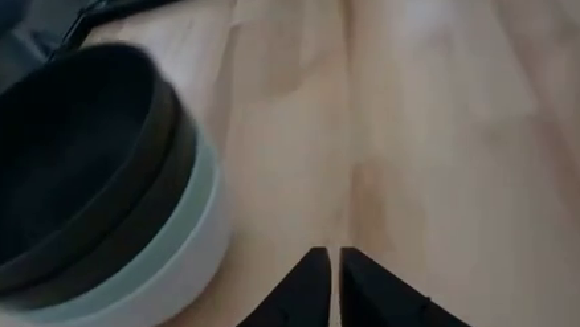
Give the depth of the surface at <273, 170> relative to the camera.
Answer: I'd say 34.3 cm.
Could you tell me how far apart the surface at <107, 25> and the surface at <460, 105> really are?
Answer: Around 55.2 cm.
what's the real distance the surface at <319, 280> to the surface at <416, 21>
Answer: roughly 39.4 cm
How much distance separates the camera from the surface at <460, 105>?
Answer: Around 32.9 cm.
How far from the camera would you say the surface at <319, 280> is?
Answer: I'd estimate 8.3 cm.
